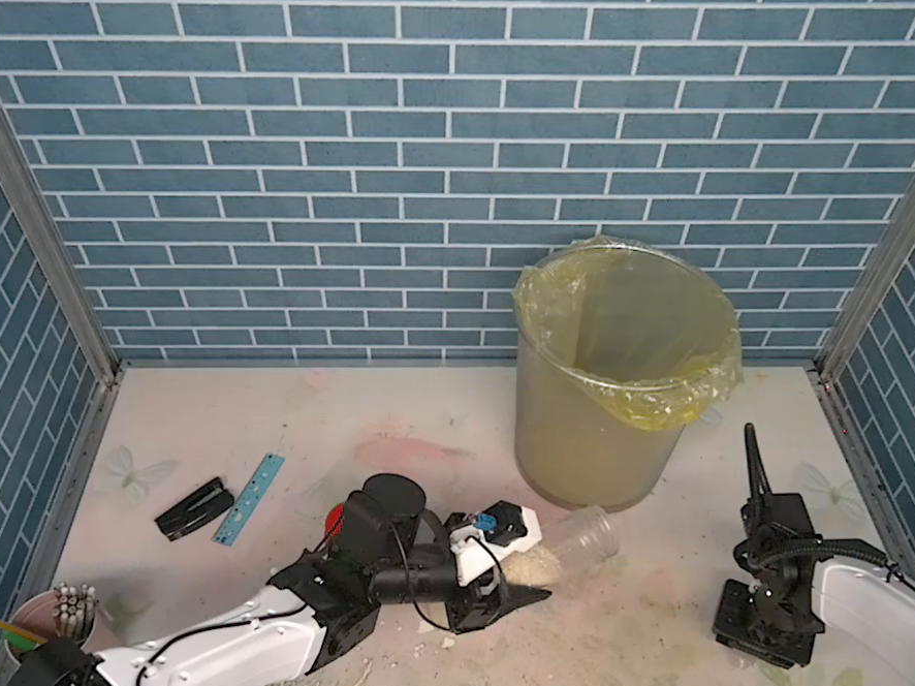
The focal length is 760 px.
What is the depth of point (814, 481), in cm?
110.5
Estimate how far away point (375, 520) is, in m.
0.627
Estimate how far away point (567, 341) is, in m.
0.962
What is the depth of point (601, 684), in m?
0.904
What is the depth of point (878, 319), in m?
1.157
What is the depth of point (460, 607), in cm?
71.6
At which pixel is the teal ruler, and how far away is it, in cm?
(239, 516), 105.1 cm
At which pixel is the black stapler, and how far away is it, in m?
(211, 500), 1.038 m
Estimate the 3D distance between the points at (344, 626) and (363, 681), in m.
0.304
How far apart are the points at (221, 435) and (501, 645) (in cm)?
52.0
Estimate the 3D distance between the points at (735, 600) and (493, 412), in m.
0.450
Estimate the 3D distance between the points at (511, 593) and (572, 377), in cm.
26.3
